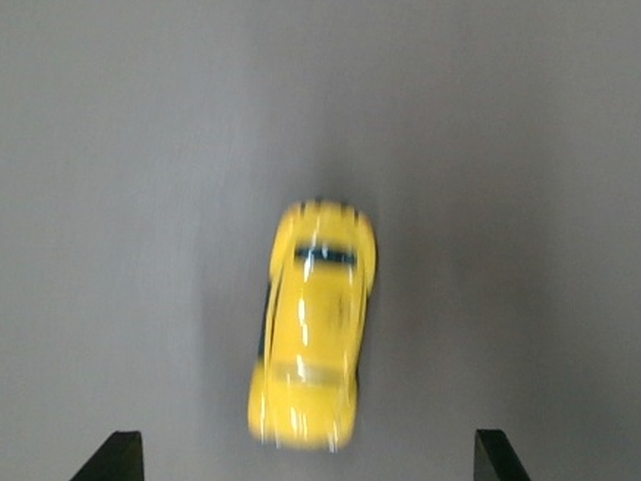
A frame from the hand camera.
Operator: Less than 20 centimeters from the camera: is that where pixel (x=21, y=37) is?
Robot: no
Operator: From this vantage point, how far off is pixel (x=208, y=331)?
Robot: 26.5 centimeters
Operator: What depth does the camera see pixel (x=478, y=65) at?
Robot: 26.2 centimeters
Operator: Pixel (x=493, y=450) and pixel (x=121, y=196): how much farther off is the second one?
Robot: 12.7 centimeters
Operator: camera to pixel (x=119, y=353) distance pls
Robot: 26.5 centimeters
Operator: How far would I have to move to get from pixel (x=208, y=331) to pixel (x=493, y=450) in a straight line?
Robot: 16.0 centimeters
